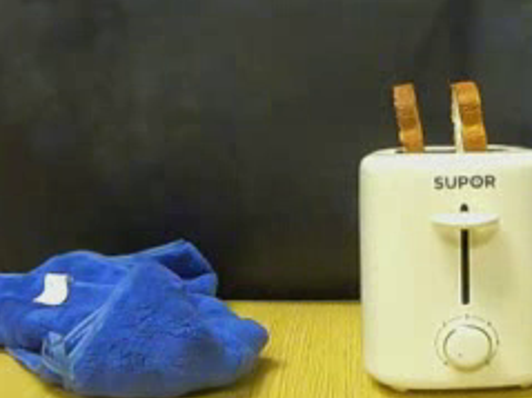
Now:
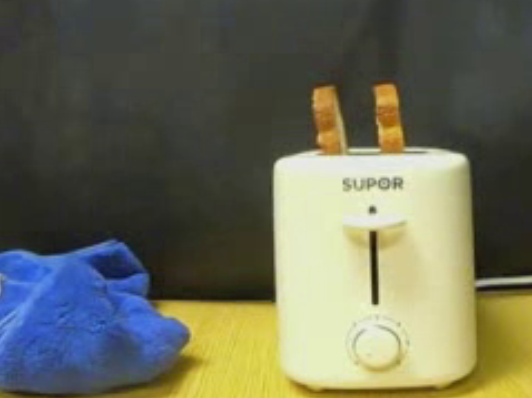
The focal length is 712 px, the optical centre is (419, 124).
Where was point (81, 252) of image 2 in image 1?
[149, 252]
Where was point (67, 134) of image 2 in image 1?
[135, 133]
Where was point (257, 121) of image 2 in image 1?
[329, 119]
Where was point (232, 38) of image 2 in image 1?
[304, 36]
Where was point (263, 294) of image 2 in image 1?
[343, 294]
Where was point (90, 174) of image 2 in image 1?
[158, 173]
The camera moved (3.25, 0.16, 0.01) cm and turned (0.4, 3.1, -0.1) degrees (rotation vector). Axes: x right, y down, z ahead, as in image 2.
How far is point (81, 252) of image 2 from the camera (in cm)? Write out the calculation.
Same point in image 1: (149, 252)
Lens distortion: too large to triangulate
Depth ≈ 64.4 cm
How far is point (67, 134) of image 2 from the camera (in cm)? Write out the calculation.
Same point in image 1: (135, 133)
Lens distortion: too large to triangulate
Depth ≈ 62.8 cm
